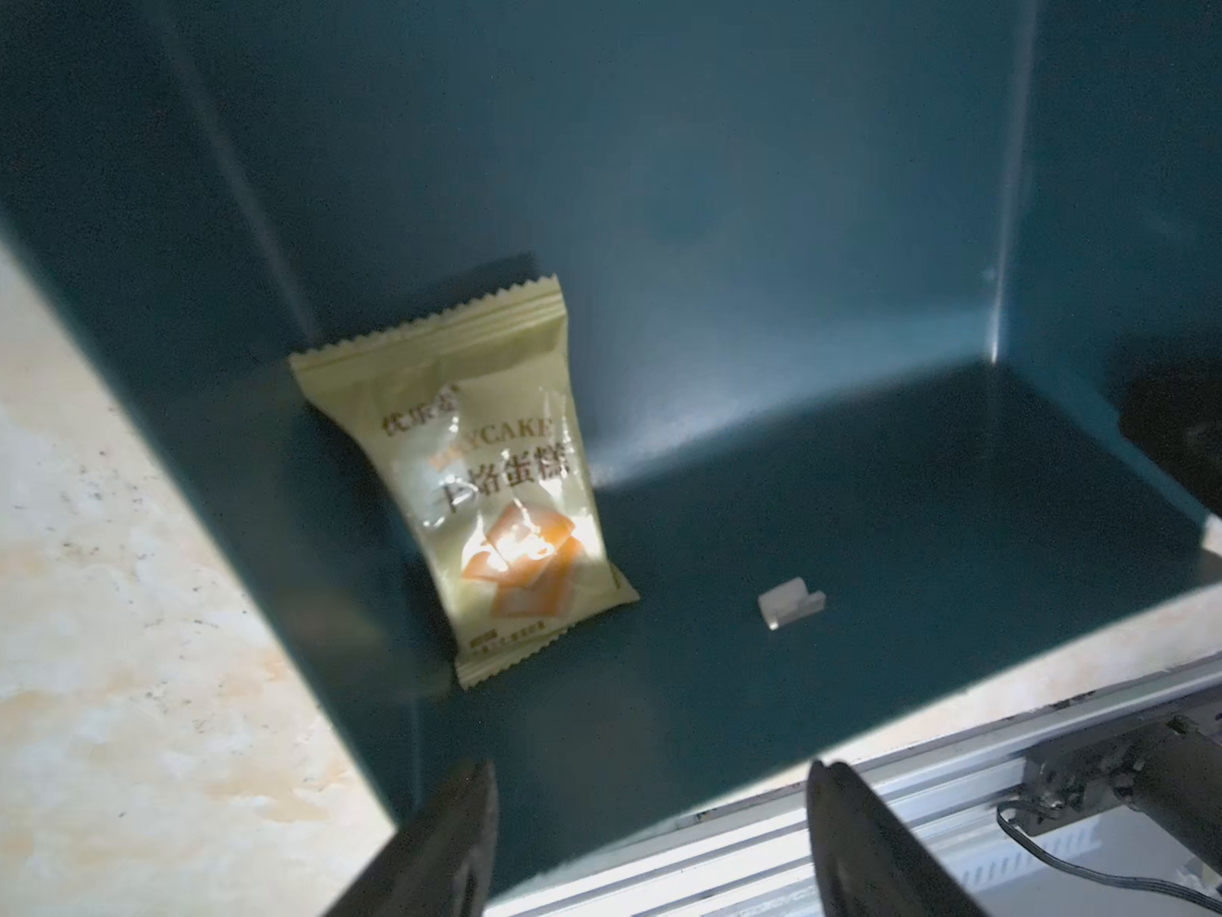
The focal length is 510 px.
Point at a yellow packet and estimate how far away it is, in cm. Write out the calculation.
Pixel: (448, 393)
Endpoints: (423, 318), (527, 655)
Size in pixels = sqrt((527 - 423)**2 + (655 - 318)**2) = 353 px
Actual size ~ 10.0 cm
Depth = focal length * actual size / size in pixels = 510 * 10.0 / 353 = 14.4 cm
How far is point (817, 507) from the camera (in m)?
0.178
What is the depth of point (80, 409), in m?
0.165
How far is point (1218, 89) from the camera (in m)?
0.113
